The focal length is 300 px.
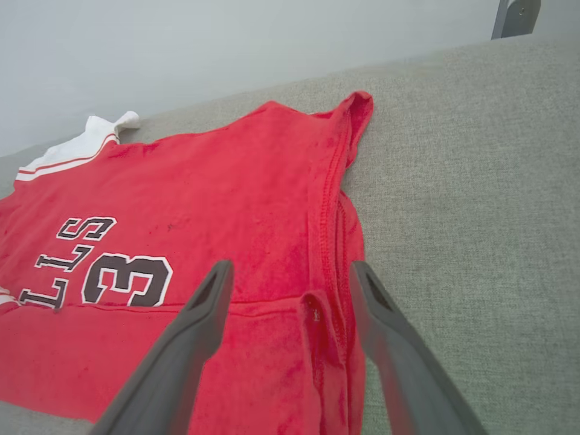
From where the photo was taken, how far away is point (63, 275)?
246mm

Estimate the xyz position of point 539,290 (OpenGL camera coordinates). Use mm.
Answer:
(125, -37, -144)

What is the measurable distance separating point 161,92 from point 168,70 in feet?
0.17

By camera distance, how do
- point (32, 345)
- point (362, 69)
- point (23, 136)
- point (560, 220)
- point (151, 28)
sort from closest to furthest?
point (560, 220) → point (32, 345) → point (362, 69) → point (151, 28) → point (23, 136)

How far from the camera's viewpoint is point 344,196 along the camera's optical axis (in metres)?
0.20

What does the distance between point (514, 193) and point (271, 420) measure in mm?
187

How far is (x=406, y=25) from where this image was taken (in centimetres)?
41.4

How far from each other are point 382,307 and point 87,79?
2.153 ft

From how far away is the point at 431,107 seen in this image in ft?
0.75

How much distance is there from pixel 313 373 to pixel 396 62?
0.889 feet

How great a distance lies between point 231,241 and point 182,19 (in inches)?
15.46

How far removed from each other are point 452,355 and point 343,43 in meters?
0.44

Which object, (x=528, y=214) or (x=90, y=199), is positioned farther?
(x=90, y=199)

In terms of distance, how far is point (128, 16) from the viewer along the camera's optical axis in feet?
1.45

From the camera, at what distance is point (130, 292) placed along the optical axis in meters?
0.21

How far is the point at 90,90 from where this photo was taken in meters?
0.56

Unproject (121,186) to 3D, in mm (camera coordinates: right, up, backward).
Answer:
(-161, 30, -287)

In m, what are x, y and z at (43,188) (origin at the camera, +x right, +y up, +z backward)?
(-0.276, 0.032, -0.330)

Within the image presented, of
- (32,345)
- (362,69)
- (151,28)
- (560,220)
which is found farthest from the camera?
(151,28)

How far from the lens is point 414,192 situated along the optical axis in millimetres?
191

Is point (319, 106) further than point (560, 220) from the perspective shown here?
Yes

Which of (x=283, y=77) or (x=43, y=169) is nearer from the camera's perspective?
(x=43, y=169)

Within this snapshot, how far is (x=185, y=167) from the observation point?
26.9cm
